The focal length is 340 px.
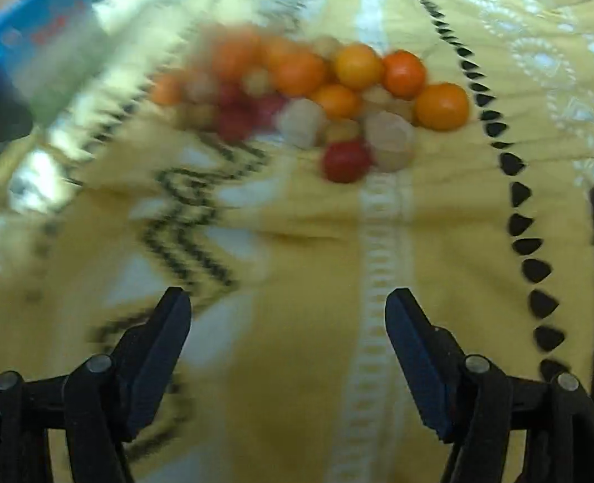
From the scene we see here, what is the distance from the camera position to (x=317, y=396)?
5.40 inches

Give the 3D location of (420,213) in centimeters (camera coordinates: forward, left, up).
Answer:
(17.7, -6.7, 1.4)

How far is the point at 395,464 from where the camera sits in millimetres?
117

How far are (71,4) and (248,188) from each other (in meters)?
0.354

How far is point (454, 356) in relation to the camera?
3.17 inches

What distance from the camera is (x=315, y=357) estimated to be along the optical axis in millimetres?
148

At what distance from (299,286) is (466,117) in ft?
0.532

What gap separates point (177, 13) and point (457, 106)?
1.325 feet

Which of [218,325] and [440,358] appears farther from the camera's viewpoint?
[218,325]

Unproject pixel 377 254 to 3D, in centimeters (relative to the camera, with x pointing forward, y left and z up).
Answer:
(18.0, -4.3, -0.7)

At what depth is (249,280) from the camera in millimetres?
177

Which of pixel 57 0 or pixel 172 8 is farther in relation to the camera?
pixel 172 8

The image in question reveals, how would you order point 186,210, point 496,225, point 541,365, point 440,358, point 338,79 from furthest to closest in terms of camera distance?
point 338,79 → point 186,210 → point 496,225 → point 541,365 → point 440,358

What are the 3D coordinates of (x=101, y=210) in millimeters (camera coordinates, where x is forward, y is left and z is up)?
(218, 141, 20)

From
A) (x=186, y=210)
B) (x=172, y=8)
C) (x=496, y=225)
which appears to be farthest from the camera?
(x=172, y=8)

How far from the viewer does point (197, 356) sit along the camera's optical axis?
0.497ft

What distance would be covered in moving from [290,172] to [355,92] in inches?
3.14

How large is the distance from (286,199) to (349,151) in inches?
1.92

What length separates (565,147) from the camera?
17.4 cm

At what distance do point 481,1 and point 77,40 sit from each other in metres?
0.524

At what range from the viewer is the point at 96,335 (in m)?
0.159

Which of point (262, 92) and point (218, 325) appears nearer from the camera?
point (218, 325)

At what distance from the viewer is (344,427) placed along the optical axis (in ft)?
0.424
